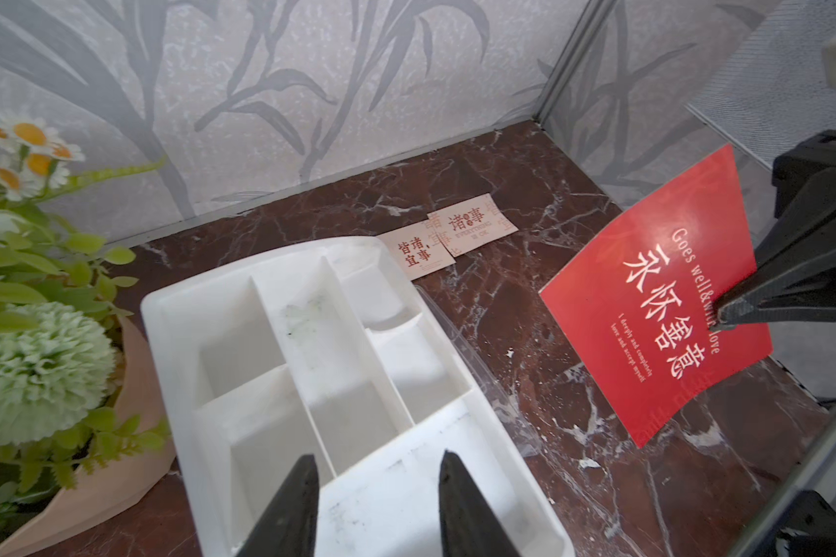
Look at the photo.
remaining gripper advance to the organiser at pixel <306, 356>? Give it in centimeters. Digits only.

13.3

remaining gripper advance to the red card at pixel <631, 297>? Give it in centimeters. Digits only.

8.2

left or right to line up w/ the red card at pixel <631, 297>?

right

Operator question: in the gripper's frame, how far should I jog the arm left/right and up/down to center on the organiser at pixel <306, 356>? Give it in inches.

left by 2.1, down by 2.7

